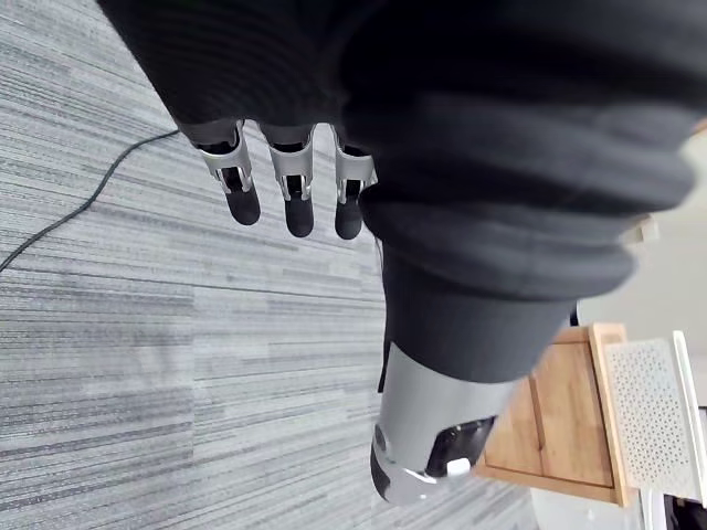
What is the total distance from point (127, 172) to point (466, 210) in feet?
2.075

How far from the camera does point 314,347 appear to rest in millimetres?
714

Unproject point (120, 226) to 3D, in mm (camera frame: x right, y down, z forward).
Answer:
(-370, -75, 513)

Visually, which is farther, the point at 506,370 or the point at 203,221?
the point at 203,221

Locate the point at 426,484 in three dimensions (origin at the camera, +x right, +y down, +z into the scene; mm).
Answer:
(16, 53, 85)

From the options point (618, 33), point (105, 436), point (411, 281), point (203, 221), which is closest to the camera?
point (618, 33)

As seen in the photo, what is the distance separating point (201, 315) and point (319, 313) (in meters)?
0.247

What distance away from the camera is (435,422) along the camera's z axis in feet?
0.246

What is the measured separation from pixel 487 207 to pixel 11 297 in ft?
1.941

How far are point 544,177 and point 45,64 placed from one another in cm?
71.9

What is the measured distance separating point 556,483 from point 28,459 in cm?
105.7

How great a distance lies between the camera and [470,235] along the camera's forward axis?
6.1cm

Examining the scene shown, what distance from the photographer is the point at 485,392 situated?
2.80 inches

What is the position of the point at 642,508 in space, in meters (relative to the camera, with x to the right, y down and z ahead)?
(0.940, 0.783, 1.115)

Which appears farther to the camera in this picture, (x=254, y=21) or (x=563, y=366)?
(x=563, y=366)

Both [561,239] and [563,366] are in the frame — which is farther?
[563,366]

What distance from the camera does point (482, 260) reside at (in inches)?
2.37

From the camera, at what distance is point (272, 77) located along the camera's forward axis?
2.72 inches

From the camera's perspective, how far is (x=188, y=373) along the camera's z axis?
53.7cm

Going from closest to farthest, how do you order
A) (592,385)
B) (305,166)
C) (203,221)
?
(305,166)
(203,221)
(592,385)

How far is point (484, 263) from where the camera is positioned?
0.060 metres

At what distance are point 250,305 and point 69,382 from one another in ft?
0.893

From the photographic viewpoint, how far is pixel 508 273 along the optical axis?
6.1cm
